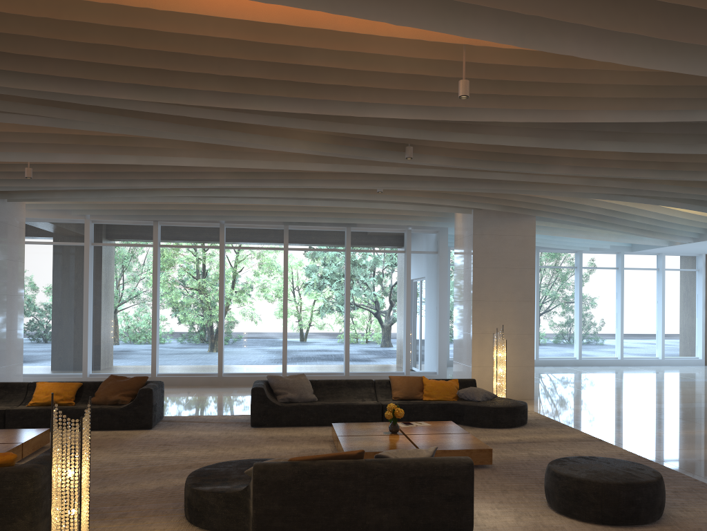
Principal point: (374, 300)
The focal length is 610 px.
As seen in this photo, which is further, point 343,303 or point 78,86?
point 343,303

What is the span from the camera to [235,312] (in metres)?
13.5

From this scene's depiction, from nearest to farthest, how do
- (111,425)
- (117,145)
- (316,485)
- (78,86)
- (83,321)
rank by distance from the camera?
(316,485) → (78,86) → (117,145) → (111,425) → (83,321)

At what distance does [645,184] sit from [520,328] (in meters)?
3.69

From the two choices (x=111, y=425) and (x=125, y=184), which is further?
(x=125, y=184)

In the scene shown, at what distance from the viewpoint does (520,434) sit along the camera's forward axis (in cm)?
840

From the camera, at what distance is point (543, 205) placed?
37.9ft

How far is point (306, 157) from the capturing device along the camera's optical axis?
7873 millimetres

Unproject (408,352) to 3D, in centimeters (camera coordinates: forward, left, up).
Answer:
(1384, -76, -116)

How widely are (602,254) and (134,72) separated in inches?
653

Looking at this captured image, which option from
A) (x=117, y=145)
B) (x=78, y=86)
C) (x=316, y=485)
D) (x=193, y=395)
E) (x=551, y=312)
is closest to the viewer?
(x=316, y=485)

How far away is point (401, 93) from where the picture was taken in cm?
556

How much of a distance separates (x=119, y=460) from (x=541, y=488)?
4.51 metres

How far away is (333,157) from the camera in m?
7.93

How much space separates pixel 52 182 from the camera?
9.23 metres

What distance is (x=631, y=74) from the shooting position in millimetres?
5463

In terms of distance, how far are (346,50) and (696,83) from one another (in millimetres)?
3136

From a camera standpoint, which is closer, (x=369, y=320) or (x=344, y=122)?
(x=344, y=122)

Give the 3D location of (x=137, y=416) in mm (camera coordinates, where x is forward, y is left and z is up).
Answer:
(8378, 3252, -1581)

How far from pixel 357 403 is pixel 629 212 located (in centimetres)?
758

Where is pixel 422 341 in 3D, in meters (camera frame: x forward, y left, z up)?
(14.13, -1.10, -0.94)

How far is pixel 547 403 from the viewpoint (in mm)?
11252

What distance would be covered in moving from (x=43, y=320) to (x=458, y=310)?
8.69 m
